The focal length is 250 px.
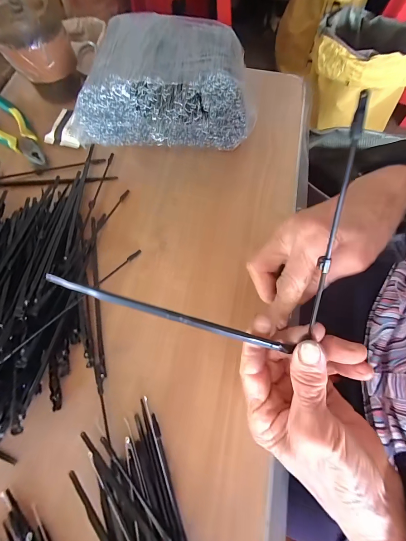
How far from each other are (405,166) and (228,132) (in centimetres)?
20.0

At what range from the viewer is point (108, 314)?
0.929ft

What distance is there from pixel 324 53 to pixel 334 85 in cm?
11.1

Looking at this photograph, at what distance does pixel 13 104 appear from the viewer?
355 mm

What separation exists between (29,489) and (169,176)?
1.115ft

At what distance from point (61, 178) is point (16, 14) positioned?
0.635 feet

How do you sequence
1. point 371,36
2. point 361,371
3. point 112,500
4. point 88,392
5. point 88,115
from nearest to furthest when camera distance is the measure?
point 361,371 → point 112,500 → point 88,392 → point 88,115 → point 371,36

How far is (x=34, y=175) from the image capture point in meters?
0.33

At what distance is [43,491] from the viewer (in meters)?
0.24

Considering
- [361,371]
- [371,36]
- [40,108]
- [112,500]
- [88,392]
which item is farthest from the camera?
[371,36]

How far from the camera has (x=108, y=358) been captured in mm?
270

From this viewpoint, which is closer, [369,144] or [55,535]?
[55,535]

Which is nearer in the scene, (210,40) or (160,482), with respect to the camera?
(160,482)

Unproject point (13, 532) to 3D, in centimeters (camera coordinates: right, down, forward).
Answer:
(-15.2, 20.6, 23.2)

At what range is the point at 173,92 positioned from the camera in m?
0.28

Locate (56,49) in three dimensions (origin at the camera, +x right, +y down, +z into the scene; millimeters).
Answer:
(-195, -295, 309)

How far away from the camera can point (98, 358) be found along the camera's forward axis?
269 mm

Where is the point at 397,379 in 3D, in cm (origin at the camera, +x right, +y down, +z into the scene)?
(20.5, 11.2, 28.1)

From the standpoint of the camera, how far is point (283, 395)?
207mm

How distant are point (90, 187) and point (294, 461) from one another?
34.6 centimetres

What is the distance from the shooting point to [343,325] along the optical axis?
0.35m

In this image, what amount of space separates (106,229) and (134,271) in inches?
2.61
